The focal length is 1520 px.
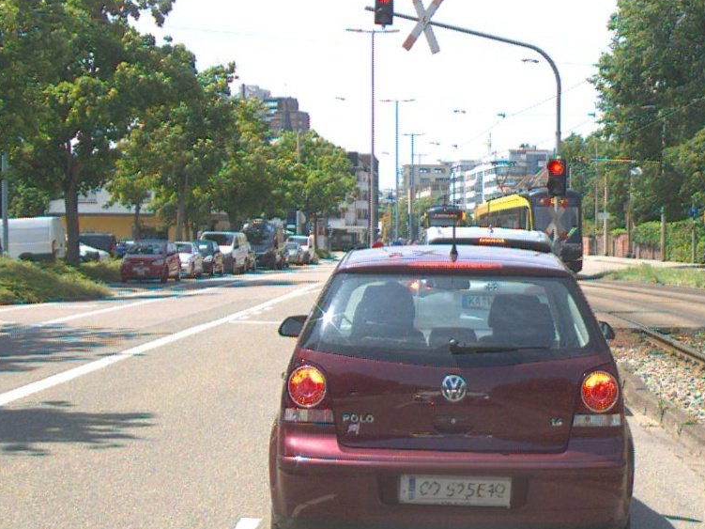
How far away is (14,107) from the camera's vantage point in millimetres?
43389

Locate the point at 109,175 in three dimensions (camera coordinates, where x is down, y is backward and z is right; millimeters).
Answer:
(-3053, -54951, -8665)

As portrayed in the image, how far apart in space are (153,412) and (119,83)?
124 feet

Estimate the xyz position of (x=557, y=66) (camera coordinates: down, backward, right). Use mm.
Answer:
(-3908, -31080, 4225)

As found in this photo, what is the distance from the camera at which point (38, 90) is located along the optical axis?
4921 cm

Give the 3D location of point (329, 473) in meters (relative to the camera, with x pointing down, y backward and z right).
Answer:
(0.84, -6.45, -0.10)

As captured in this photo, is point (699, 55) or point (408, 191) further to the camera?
point (699, 55)

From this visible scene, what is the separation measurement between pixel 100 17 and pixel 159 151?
1310 cm

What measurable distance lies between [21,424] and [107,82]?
3978cm

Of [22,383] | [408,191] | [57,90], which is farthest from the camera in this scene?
[408,191]

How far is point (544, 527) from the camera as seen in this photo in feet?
20.5

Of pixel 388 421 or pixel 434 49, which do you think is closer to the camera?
pixel 388 421

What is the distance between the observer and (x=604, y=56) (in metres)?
76.1

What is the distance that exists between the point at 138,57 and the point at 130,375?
37.3m

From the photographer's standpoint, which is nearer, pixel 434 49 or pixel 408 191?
pixel 434 49

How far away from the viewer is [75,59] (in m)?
44.3

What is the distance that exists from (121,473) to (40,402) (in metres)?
4.37

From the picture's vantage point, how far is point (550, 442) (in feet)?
20.8

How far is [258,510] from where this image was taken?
8.67m

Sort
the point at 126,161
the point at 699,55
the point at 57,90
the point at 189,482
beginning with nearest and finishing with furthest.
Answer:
the point at 189,482
the point at 57,90
the point at 126,161
the point at 699,55

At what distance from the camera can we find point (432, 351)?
6.32 m

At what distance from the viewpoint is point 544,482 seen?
20.4ft

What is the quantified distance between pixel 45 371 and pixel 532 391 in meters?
11.8
